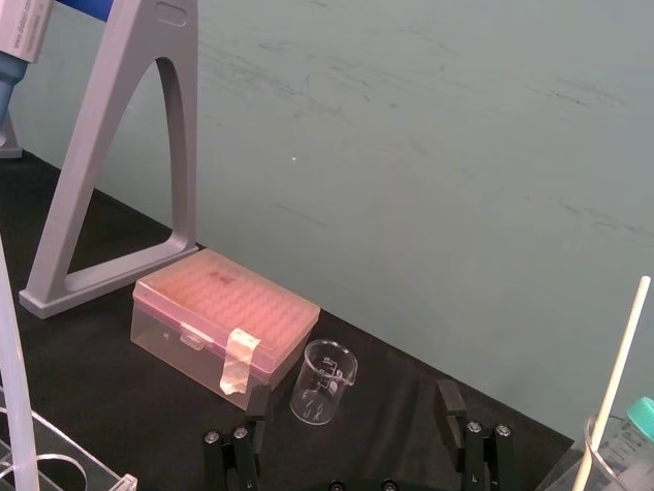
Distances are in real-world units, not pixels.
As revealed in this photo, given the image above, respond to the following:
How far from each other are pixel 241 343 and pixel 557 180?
502 millimetres

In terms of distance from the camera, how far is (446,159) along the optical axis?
605 millimetres

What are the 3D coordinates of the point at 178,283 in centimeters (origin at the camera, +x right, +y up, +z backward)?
(-10.9, -2.8, -29.8)

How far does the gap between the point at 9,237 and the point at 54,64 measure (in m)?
0.65

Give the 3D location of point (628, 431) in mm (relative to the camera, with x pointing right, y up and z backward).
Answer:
(168, -103, -221)

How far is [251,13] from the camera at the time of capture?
2.141ft

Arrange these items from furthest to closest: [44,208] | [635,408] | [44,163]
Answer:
1. [44,163]
2. [44,208]
3. [635,408]

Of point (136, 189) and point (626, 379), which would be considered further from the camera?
point (136, 189)

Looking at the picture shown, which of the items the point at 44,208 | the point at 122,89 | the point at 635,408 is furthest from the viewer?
the point at 44,208

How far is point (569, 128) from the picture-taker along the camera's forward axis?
53.7 centimetres

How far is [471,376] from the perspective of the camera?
2.254 feet

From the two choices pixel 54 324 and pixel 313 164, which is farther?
pixel 313 164

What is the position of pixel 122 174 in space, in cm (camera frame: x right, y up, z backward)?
(-42.3, 14.8, -84.4)

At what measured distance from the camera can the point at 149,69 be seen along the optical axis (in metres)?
0.75

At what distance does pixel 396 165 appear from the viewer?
0.64m

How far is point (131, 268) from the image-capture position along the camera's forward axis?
0.36 m

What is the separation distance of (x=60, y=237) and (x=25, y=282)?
7.6 cm

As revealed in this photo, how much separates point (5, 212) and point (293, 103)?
1.398 ft

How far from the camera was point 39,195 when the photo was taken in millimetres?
441

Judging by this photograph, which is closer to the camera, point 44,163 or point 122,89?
point 122,89

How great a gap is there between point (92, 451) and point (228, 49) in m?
0.64

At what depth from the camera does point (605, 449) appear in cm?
22.5

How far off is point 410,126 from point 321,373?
0.45 meters
